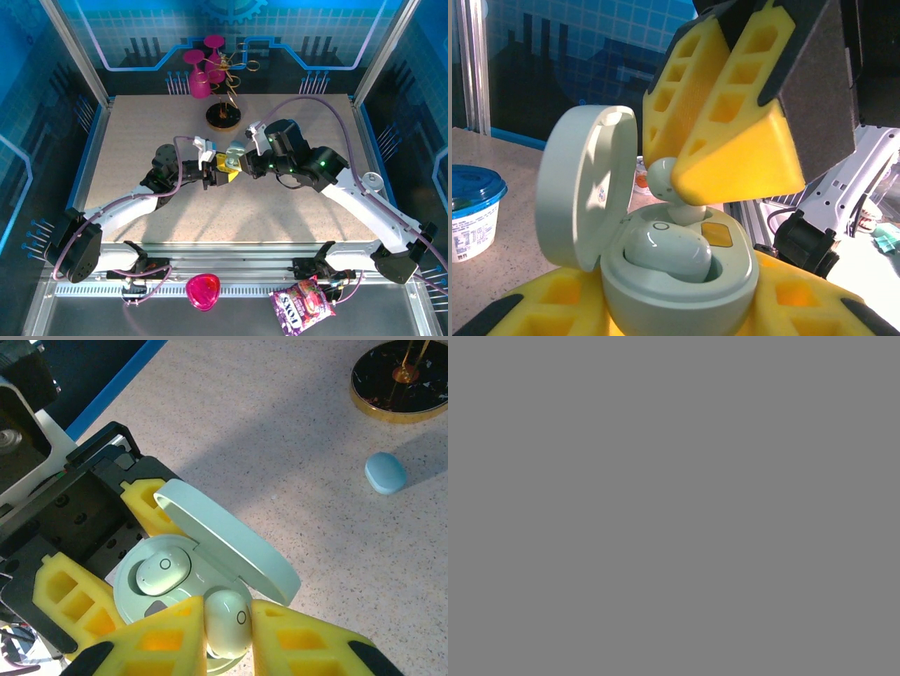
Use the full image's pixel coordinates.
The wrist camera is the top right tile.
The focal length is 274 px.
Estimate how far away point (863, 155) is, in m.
0.370
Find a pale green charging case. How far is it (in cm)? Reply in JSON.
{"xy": [683, 287], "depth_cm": 5.3}
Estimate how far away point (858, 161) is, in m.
0.373
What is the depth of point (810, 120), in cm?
7.5
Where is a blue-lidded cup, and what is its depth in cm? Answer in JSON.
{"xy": [473, 206], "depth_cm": 33.1}
